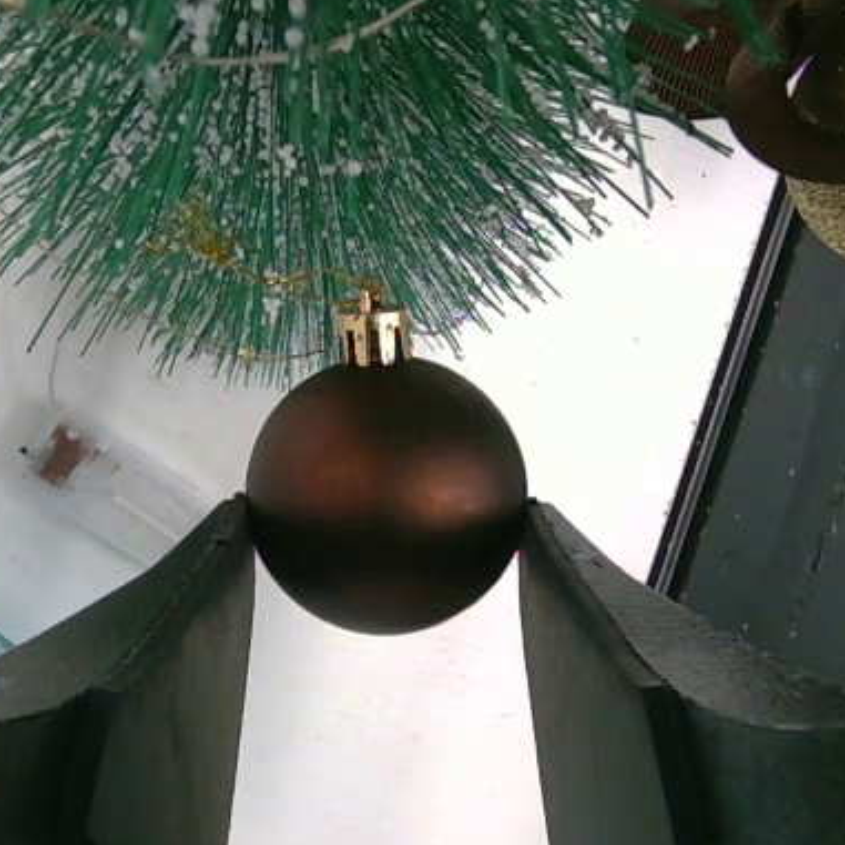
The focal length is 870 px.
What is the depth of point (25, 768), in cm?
5.4
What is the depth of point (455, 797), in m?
0.384
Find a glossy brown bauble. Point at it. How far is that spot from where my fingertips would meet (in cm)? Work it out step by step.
Where the fingertips would meet: at (390, 522), depth ≈ 14.9 cm
Glossy brown bauble: at (387, 480), depth ≈ 13.7 cm
Forward = object depth - fingertip depth = 13.7 - 14.9 = -1.2 cm
Right of the fingertips ≈ 0.0 cm
Down from the fingertips ≈ -0.8 cm
Distance = √(forward² + right² + down²) = √((-1.2)² + 0.0² + (-0.8)²) = 1.4 cm
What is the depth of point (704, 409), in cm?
38.3
